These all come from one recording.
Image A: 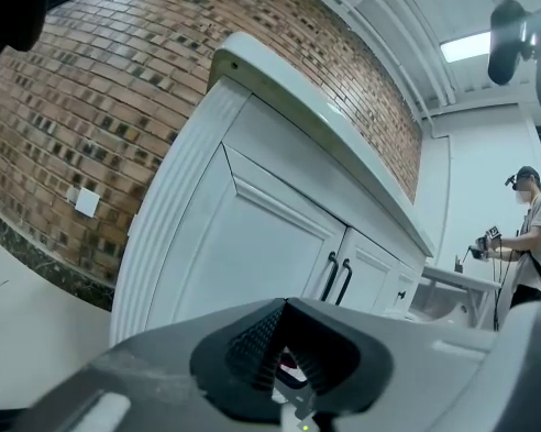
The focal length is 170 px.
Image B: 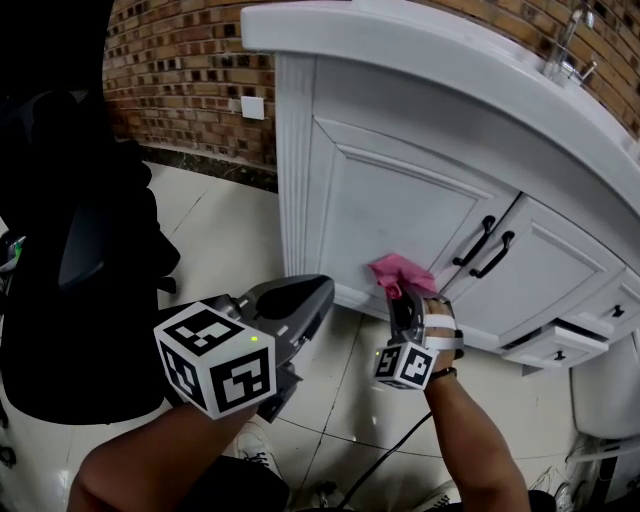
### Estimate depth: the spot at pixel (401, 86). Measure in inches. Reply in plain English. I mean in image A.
The picture puts the spot at pixel (401, 86) at a depth of 50.3 inches.

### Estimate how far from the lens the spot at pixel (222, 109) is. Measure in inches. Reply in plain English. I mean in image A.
The spot at pixel (222, 109) appears at a camera distance of 7.7 inches.

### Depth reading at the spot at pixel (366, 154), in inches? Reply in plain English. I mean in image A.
From the lens, the spot at pixel (366, 154) is about 10.3 inches away.

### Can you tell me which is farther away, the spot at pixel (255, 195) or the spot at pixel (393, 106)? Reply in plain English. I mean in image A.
Ranking the spot at pixel (255, 195) and the spot at pixel (393, 106) by depth, the farther comes out as the spot at pixel (393, 106).

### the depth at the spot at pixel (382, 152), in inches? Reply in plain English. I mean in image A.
From where the picture was taken, the spot at pixel (382, 152) is about 42.9 inches away.

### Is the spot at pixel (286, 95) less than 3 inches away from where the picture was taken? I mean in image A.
Nope.

